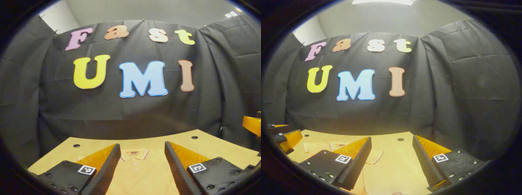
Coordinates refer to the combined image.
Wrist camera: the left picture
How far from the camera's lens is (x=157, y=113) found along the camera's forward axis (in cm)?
74.6

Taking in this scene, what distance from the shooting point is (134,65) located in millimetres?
770

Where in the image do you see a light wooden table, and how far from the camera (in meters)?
(216,146), 0.335 meters

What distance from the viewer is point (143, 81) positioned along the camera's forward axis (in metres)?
0.761

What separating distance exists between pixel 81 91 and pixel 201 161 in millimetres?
872

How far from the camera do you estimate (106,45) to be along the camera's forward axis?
795 mm

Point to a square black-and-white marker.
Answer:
[86, 170]

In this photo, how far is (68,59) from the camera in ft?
2.608

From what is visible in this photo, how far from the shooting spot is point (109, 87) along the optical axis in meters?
0.770

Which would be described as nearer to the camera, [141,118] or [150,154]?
[150,154]

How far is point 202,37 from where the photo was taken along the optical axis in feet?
2.054

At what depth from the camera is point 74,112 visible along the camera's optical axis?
76.0cm

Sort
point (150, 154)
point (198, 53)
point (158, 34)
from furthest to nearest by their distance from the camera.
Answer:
point (158, 34) → point (198, 53) → point (150, 154)

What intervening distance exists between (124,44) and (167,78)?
52.5 cm

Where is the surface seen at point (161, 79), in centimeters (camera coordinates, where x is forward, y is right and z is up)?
(75.7, 24.1, 16.7)

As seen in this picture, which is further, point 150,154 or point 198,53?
point 198,53

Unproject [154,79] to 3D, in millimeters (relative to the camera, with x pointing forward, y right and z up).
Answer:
(759, 187, 165)

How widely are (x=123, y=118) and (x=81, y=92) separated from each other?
0.430 m

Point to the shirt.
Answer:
(141, 177)

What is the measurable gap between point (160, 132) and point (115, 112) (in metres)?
0.408
